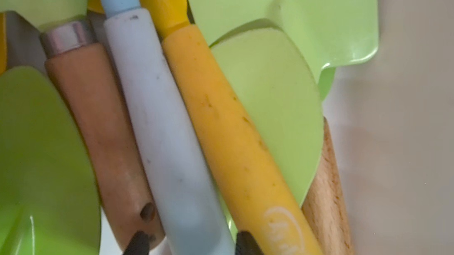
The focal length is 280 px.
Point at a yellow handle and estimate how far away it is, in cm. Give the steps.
Location: (254, 190)
Edges: (216, 183), (270, 154)
Size in pixels = sqrt((270 - 216)^2 + (183 - 154)^2) = 61 px
Physical size: about 2.2 cm
Depth = focal length * physical size / size in pixels = 280 * 2.2 / 61 = 10.1 cm
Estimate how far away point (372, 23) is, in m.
0.114
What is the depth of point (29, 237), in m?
0.113
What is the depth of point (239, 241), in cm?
8.7
